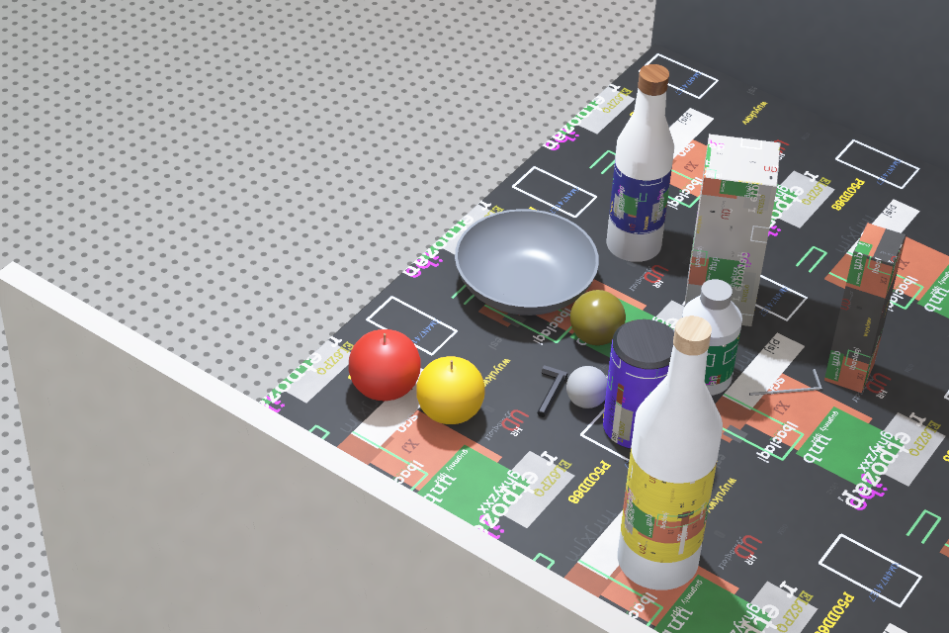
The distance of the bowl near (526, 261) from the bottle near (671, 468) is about 0.5 metres.
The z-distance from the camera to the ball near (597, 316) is 2.0 metres.
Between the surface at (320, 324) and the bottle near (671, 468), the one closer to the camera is the bottle near (671, 468).
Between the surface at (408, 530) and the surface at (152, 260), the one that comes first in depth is the surface at (408, 530).
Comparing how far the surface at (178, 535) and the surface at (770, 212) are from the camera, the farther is the surface at (770, 212).
